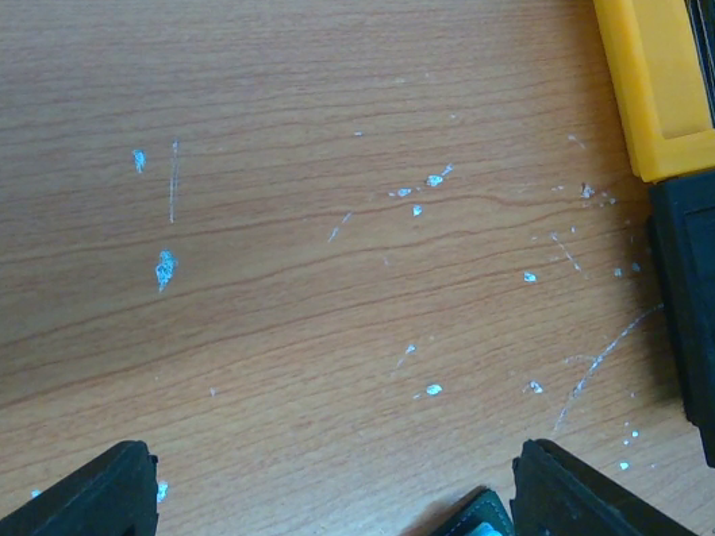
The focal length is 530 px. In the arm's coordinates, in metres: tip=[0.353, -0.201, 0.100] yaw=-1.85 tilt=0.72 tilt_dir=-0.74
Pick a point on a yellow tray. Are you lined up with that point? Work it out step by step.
Yellow tray: at (673, 141)
Where the gripper would land, going straight down: (235, 435)
Gap right in the image ≈ 0.170 m
Gap up in the image ≈ 0.115 m
Image right, in the arm's axes = (cos(yaw), sin(yaw)) = (cos(-1.85), sin(-1.85)) = (-0.276, -0.961)
Image up, in the arm's axes = (-sin(yaw), cos(yaw)) = (0.961, -0.276)
Move = gap right · image right + gap up · image up = 0.170 · (-0.276, -0.961) + 0.115 · (0.961, -0.276) = (0.064, -0.195) m
Goal = tip + move = (0.353, -0.201) + (0.064, -0.195) = (0.417, -0.396) m
Length of the move = √(0.064² + (-0.195)²) = 0.205 m
Lined up (within 0.02 m)? 0.205 ≥ 0.02, so no
